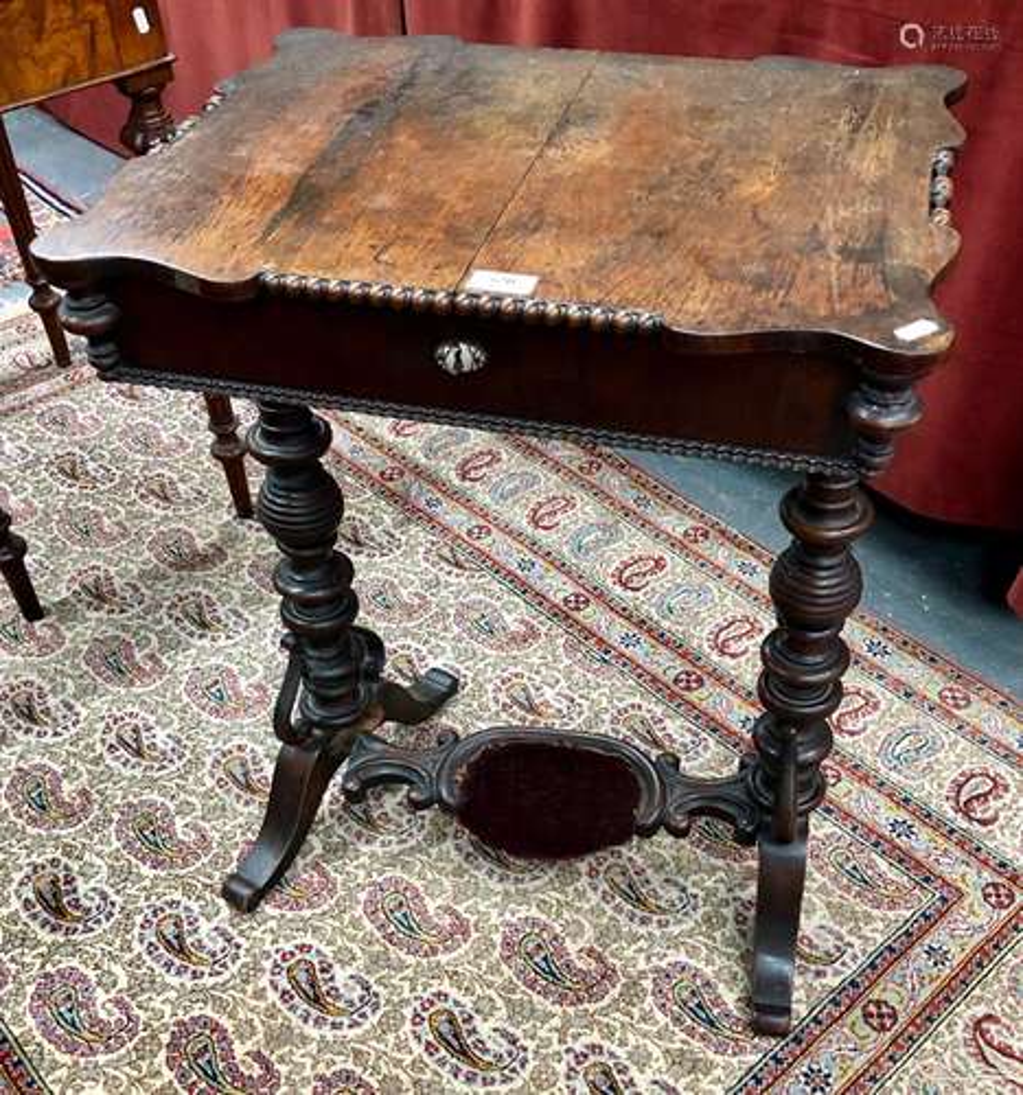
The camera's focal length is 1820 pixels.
camera proximity the scrolled table foot near [776, 927] vs the beaded molding trim near [485, 423]: The beaded molding trim
the beaded molding trim near [485, 423] major axis length: 51 cm
camera range to the serpentine shaped table top: 131 cm
